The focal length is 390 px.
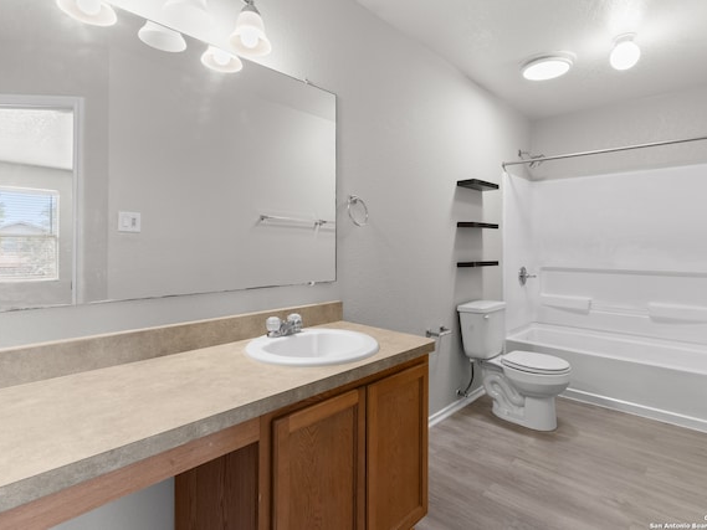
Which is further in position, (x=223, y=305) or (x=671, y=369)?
(x=671, y=369)

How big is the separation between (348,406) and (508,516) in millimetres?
1119

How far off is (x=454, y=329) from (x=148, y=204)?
2.19 meters

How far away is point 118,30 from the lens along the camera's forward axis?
128cm

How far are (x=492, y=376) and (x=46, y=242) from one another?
2696mm

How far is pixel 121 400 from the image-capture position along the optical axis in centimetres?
98

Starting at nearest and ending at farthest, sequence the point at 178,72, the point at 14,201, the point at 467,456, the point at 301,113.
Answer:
the point at 14,201
the point at 178,72
the point at 301,113
the point at 467,456

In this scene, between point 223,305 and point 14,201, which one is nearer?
point 14,201

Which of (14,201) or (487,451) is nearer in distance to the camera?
(14,201)

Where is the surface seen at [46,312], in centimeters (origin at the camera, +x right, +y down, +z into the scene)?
(-92, 14, 117)

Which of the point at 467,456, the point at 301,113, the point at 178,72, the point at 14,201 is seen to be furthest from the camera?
the point at 467,456

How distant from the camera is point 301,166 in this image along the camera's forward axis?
1.83m

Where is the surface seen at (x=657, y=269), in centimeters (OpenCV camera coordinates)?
(263, 4, 329)

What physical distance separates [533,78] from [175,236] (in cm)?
264

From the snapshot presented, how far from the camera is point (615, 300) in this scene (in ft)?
11.6

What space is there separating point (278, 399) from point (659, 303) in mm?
3633

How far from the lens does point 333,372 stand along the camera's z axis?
46.5 inches

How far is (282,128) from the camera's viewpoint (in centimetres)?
176

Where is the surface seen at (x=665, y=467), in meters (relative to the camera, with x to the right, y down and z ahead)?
(1.72, 1.12, 2.10)

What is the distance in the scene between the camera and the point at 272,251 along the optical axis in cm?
174

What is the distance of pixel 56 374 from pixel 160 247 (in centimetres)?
49

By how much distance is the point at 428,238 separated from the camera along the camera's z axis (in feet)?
8.49

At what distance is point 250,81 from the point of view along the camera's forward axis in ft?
5.32
